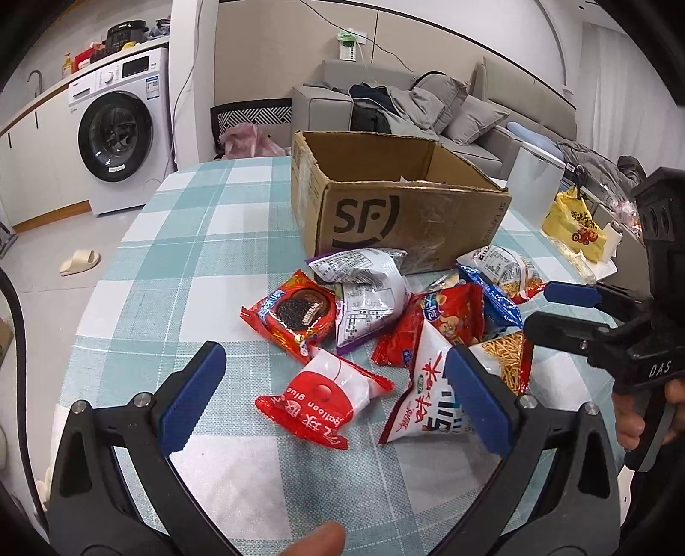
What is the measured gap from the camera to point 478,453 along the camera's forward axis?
0.539ft

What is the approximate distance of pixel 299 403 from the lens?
0.552 ft

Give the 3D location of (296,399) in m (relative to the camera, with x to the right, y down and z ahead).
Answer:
(-0.028, 0.094, 0.170)

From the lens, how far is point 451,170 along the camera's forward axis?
36.9 cm

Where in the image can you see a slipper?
[79, 262]

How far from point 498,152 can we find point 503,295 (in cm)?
193.4

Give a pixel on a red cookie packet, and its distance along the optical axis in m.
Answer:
[296, 319], 0.224 m

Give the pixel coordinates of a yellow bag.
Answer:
(574,223)

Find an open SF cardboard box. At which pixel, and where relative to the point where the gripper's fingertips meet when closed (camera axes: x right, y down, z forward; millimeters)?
(385,201), offset (48, -97, 109)

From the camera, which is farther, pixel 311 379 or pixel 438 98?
pixel 438 98

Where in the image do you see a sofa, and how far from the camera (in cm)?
(450, 111), 147.2 cm

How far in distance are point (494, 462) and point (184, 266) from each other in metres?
0.409

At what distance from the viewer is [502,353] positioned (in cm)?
16.2

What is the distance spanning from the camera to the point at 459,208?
264 mm

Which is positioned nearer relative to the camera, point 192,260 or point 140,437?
point 140,437

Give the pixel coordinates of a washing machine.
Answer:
(120, 133)

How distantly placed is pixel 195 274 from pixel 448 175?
0.396 meters

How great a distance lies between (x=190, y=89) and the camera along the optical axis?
1081mm

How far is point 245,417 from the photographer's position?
7.16 inches

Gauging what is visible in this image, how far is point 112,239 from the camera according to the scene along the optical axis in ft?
3.813

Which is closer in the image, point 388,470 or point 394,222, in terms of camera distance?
point 388,470

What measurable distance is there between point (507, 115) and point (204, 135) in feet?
7.176

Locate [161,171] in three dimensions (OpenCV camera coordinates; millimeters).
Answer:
(-1096, -611, 1314)
